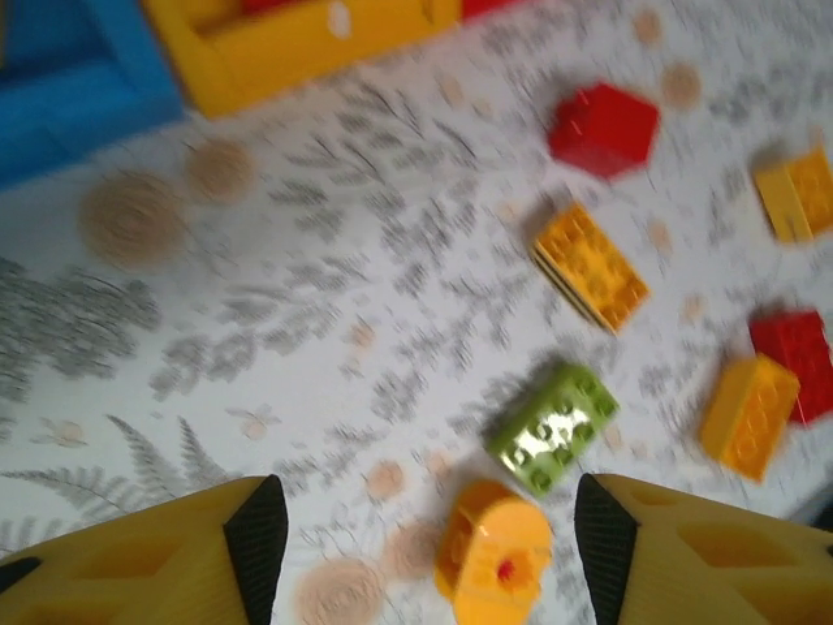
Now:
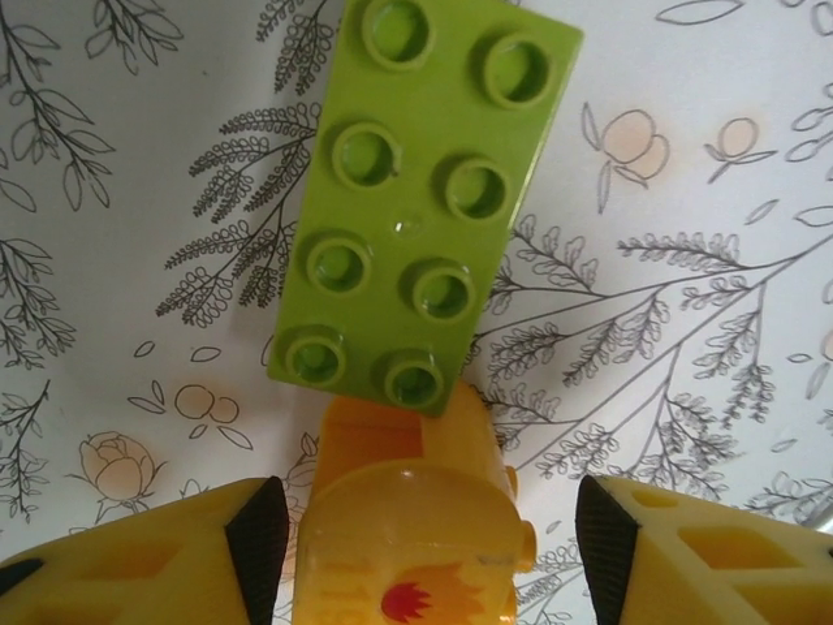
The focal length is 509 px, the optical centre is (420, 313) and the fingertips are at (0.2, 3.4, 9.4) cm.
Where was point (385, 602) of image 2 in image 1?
[498, 568]
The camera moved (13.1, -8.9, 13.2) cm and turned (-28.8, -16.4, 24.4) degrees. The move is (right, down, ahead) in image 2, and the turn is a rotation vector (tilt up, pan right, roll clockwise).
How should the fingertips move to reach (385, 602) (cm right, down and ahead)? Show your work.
Same point in image 1: (498, 568)
Lens distortion: small
Corrected for the turn = (498, 568) rotated by (28.8, 16.4, -24.4) degrees = (690, 225)
Disparity in y = 225 - 602 = -377 px
Pixels from centre = 225 - 313 = -88 px
Depth = (focal length × move down - pixels from centre × move ahead) / disparity = (509 × (-8.9) - (-88) × 13.2) / (-377) = (-4530.1 - (-1161.6)) / (-377) = -3368.5 / (-377) = 8.9 cm
Right of the camera = (x - centre x) × depth / focal length = (385 - 420) × 8.9 / 509 = -0.6 cm
Down from the camera = (y - centre y) × depth / focal length = (602 - 313) × 8.9 / 509 = 5.1 cm
From the fingertips = (right, down, depth) - fingertips = (-0.6, 5.1, 8.9) - (0.2, 3.4, 9.4) = (-0.8, 1.7, -0.5) cm
Would the fingertips close on that exact spot? maybe
